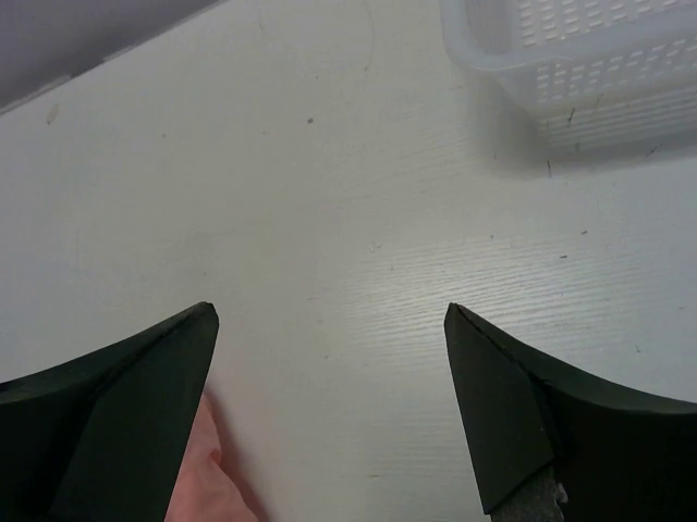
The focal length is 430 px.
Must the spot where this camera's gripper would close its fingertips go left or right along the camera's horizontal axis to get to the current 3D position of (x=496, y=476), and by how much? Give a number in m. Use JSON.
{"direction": "right", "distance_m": 0.042}

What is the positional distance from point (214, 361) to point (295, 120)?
252 millimetres

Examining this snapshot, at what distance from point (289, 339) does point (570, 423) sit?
0.318 m

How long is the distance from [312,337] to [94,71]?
0.557m

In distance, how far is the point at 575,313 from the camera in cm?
28.4

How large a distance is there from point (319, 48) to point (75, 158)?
38.4 cm

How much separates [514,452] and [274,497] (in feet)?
0.997

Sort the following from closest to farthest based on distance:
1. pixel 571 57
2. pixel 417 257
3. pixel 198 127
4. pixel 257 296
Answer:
pixel 571 57 < pixel 417 257 < pixel 257 296 < pixel 198 127

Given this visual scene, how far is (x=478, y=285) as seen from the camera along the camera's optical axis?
31.6 centimetres

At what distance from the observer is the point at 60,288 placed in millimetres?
527

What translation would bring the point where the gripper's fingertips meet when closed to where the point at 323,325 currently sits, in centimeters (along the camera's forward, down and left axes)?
(21.1, 3.3, 1.5)

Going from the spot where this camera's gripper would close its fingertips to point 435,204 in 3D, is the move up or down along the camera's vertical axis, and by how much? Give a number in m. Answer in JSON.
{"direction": "up", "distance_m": 0.067}

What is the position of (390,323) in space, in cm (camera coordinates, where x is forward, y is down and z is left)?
(33.7, 4.4, -3.3)

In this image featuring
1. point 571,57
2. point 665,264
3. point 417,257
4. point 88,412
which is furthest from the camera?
point 417,257

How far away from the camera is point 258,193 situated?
1.407ft

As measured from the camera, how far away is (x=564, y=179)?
30.9 cm

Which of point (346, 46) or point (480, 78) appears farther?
point (346, 46)

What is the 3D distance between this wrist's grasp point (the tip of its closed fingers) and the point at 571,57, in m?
0.202

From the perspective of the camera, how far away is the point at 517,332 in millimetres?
296

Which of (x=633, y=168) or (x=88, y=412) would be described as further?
(x=633, y=168)

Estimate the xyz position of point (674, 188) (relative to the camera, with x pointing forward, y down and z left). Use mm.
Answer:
(278, -52, -215)

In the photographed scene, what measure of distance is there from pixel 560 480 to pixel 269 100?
0.457 m

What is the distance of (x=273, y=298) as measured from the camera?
38.9cm

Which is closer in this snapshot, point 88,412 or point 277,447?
point 88,412

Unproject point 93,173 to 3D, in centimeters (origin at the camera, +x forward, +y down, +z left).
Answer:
(55.9, -12.5, 33.9)

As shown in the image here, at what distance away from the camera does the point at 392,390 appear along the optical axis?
323mm

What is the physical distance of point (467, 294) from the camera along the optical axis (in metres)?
0.317
